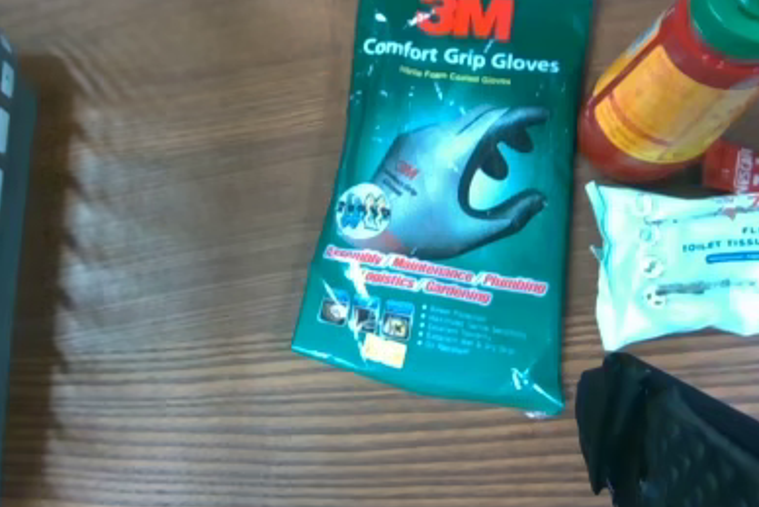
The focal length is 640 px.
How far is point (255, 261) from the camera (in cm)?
37.6
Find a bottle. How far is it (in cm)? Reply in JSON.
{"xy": [689, 75], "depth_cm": 24.6}
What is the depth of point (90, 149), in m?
0.42
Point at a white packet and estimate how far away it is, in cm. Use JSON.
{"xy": [746, 265], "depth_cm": 29.6}
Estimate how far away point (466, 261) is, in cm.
33.6
